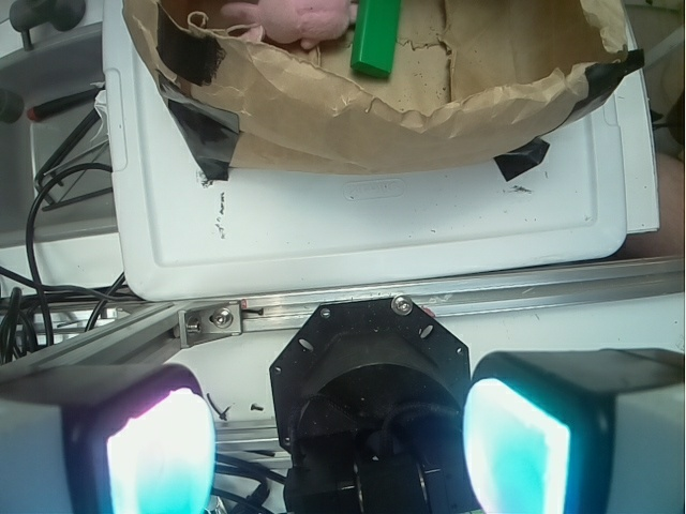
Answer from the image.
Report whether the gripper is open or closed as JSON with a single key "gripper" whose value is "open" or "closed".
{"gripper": "open"}
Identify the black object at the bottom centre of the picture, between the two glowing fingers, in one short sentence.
It is a black mounting plate with angled corners, fixed to a metal rail.
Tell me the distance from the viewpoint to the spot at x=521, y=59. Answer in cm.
24.2 cm
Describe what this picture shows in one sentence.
A robot workspace is seen from above, with glowing gripper fingers at the bottom, a black mount on a metal frame, and a taped brown paper container holding a pink toy and a green block on a white lid.
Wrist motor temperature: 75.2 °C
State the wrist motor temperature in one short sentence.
The wrist motor temperature is 75.2 °C.
